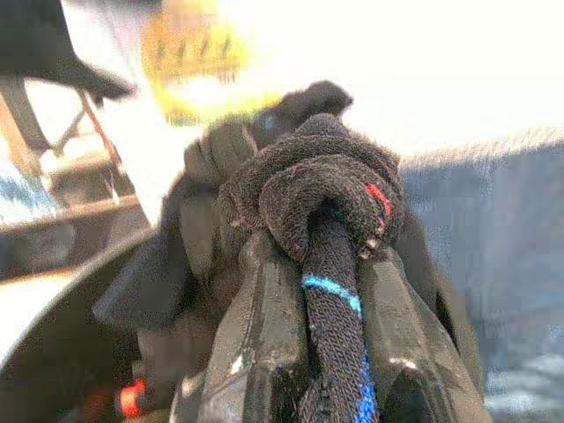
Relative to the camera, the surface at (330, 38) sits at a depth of 20.7 cm.
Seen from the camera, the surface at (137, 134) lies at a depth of 25.0 cm.
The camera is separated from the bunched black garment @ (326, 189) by 7.1 cm.
